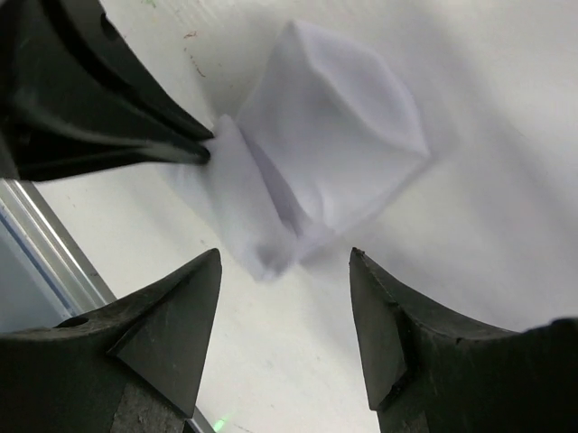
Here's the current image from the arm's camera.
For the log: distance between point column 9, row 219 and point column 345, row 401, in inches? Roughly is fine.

I get 14in.

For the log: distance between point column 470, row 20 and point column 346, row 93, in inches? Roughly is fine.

I get 2in.

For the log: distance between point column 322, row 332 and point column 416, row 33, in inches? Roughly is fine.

I get 7in.

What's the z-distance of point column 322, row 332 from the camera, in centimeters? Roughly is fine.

Close to 22cm.

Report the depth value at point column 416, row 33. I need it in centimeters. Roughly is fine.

14cm.

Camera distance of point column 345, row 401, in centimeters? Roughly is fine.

It's about 23cm away.

